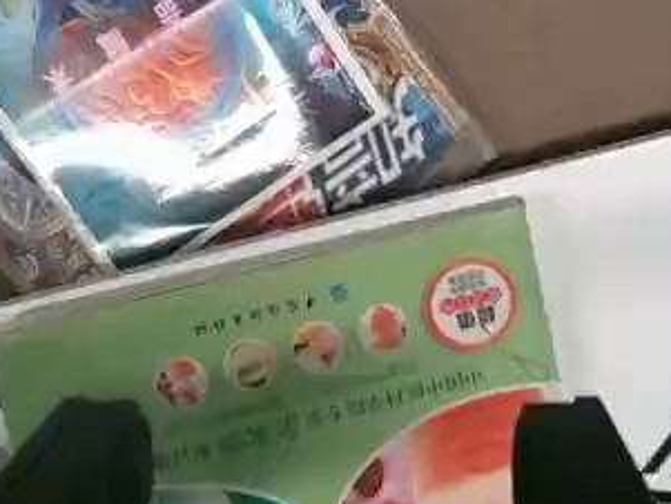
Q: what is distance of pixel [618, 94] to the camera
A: That's 393 millimetres.
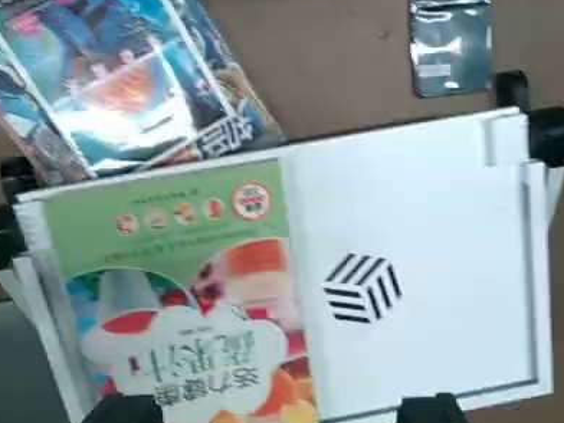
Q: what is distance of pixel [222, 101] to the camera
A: That's 527 millimetres.
